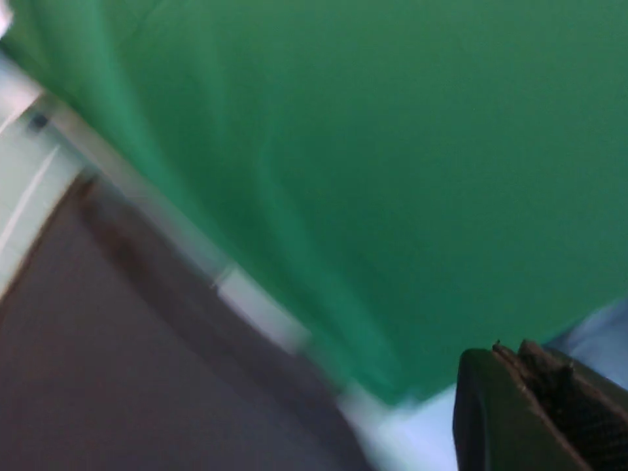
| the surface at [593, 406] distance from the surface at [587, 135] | 403 millimeters |
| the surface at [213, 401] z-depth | 484 millimeters |
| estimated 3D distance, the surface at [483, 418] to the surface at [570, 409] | 14 millimeters |
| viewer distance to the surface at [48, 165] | 469 millimeters |
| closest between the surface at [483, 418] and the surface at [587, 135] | the surface at [483, 418] |
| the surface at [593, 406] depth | 95 millimeters |
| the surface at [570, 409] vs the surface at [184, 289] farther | the surface at [184, 289] |
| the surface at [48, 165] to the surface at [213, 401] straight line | 234 millimeters |
